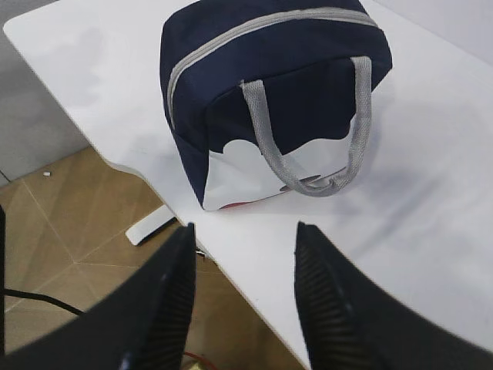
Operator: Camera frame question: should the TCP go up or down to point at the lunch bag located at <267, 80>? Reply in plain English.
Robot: Aiming the end effector at the lunch bag located at <267, 80> requires, in the camera image, a move up.
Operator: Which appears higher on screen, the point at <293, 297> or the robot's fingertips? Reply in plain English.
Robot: In the image, the robot's fingertips appear higher than the point at <293, 297>.
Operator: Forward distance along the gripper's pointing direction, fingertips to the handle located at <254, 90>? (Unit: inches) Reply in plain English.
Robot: Counting only the direction the gripper points, the handle located at <254, 90> is ahead of the jaw tips by 8.5 inches.
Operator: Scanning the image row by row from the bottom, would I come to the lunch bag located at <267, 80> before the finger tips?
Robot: No.
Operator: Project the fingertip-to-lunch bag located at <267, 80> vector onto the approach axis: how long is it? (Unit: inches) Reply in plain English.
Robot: Measured along the approach axis, the fingertips are short of the lunch bag located at <267, 80> by 8.8 inches.
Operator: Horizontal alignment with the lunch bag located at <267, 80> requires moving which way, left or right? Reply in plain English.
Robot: The lunch bag located at <267, 80> is positioned to the gripper's right.
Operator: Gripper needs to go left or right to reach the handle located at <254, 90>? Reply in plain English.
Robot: The handle located at <254, 90> is positioned to the gripper's right.
